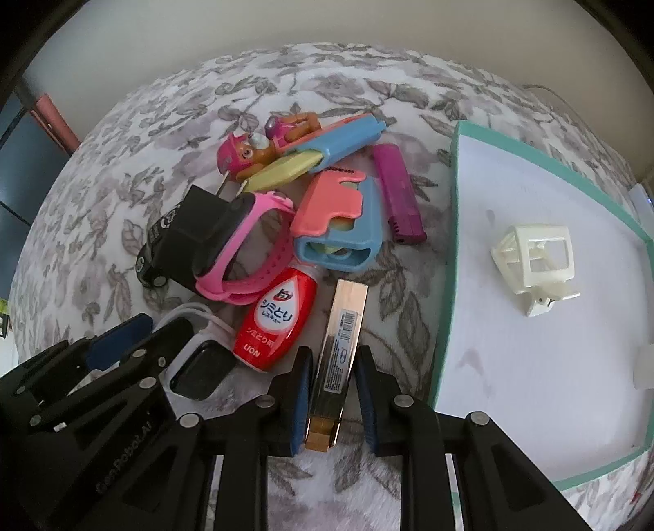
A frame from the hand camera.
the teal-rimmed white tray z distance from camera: 11.1 centimetres
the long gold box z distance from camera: 11.0 centimetres
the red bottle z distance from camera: 11.7 centimetres
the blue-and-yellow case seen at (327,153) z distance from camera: 13.0 centimetres
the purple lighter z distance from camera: 14.5 centimetres
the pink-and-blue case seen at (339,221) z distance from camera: 11.3 centimetres
